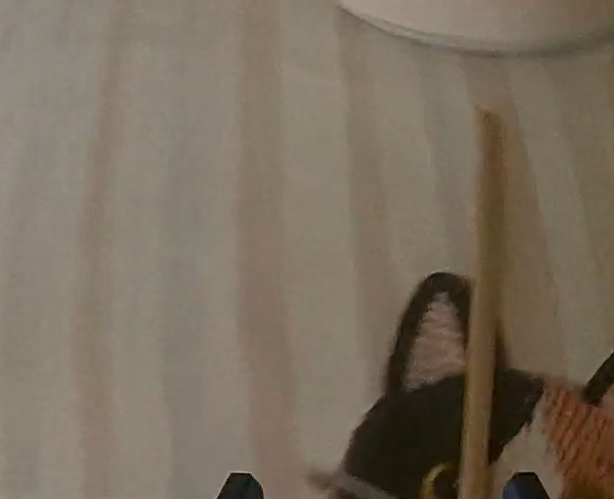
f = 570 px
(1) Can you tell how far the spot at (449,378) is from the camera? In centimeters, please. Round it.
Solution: 15 cm.
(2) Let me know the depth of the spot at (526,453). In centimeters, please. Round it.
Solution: 14 cm.
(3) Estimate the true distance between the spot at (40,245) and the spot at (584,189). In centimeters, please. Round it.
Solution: 19 cm.
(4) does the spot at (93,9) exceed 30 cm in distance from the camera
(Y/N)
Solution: N.
